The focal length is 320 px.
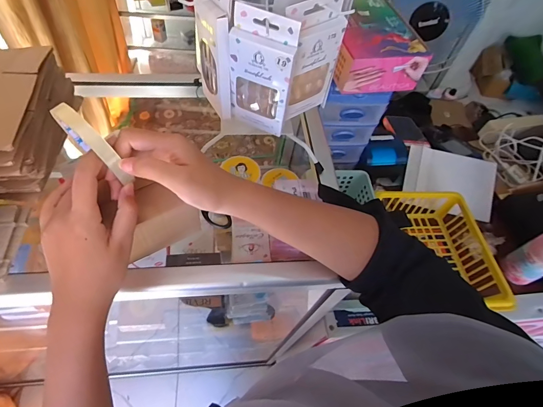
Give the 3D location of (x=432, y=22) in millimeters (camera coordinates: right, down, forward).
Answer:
(577, -656, 1198)

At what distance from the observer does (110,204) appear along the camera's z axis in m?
0.30

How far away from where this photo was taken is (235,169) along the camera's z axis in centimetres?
64.7

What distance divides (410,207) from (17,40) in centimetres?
126.9

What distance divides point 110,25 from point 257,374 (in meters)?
1.69

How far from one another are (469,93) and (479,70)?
172 mm

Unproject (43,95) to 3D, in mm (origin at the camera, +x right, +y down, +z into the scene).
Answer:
(-310, -147, 419)

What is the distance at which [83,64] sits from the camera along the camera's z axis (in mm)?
1186

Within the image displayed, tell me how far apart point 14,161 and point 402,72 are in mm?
574

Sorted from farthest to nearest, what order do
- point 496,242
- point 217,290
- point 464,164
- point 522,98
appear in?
point 522,98
point 464,164
point 496,242
point 217,290

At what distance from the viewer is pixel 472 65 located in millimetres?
2165

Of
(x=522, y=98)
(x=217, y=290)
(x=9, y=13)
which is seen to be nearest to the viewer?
(x=217, y=290)

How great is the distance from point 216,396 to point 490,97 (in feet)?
7.91

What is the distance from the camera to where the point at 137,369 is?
104.8 cm

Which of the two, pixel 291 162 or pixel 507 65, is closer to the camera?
pixel 291 162

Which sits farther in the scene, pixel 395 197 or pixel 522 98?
pixel 522 98

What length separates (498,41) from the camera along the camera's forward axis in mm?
2106

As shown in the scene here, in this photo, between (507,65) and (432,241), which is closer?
(432,241)

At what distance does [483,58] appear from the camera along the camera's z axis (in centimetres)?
216.3

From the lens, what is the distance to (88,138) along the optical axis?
0.26m

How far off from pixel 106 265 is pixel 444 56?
2.18 meters

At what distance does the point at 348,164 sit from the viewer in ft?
2.51

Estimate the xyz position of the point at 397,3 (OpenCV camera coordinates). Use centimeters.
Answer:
(48.0, -76.7, 126.1)
